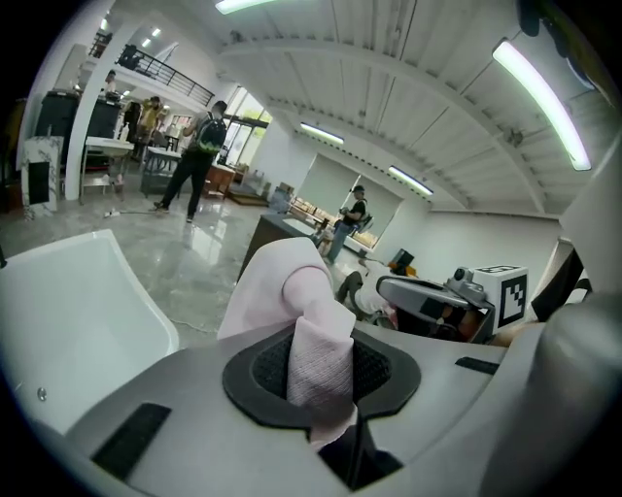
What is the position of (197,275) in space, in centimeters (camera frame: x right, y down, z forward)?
(-111.3, 26.0, 114.9)

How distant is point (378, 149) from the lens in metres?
3.287

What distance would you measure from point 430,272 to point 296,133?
249.19 inches

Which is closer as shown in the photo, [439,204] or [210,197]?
[210,197]

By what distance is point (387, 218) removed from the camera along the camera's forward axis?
5.050 meters

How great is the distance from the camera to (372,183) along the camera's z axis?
4.883 metres

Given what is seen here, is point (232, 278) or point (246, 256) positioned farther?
point (232, 278)

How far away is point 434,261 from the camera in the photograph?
3.309 meters

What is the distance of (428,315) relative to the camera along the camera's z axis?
0.127m

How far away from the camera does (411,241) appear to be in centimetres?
493.9

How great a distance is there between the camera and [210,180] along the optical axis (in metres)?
2.701

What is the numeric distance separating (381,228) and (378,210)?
0.686 metres

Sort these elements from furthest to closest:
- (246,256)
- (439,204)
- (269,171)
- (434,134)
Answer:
(269,171)
(439,204)
(434,134)
(246,256)

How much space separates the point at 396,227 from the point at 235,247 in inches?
200.95

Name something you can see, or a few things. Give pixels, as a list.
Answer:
- cloth [318,361]

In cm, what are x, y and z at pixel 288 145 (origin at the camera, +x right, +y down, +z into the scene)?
(-108.1, -386.2, 484.6)

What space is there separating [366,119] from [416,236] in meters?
4.276

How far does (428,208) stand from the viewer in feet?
14.988
